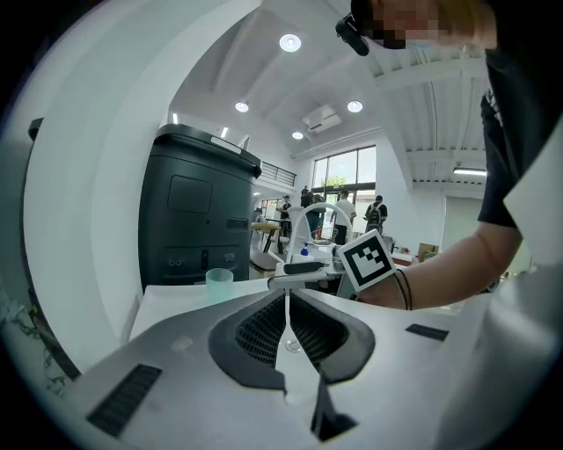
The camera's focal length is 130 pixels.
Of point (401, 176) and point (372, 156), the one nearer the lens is point (401, 176).
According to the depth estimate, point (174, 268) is 15.7 inches from the camera.
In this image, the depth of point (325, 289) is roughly 7.0 inches.
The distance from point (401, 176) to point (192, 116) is 297.0 inches.
